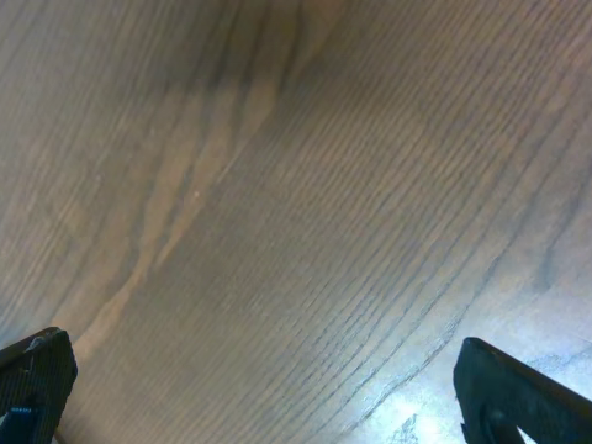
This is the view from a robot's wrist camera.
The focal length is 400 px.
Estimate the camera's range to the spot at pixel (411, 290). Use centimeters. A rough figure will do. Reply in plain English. The z-distance from the camera to the spot at pixel (411, 290) is 24 centimeters.
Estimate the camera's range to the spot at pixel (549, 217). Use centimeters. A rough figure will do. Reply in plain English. The z-distance from the camera to the spot at pixel (549, 217) is 22 centimeters.
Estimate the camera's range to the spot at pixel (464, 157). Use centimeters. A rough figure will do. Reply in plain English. The z-distance from the camera to the spot at pixel (464, 157) is 23 centimeters.
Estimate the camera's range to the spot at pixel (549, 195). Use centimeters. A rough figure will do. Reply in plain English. The z-distance from the camera to the spot at pixel (549, 195) is 22 centimeters.
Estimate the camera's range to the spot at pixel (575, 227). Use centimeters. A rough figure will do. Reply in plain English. The z-distance from the camera to the spot at pixel (575, 227) is 22 centimeters.
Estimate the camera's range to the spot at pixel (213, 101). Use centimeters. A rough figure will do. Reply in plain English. The z-distance from the camera to the spot at pixel (213, 101) is 26 centimeters.
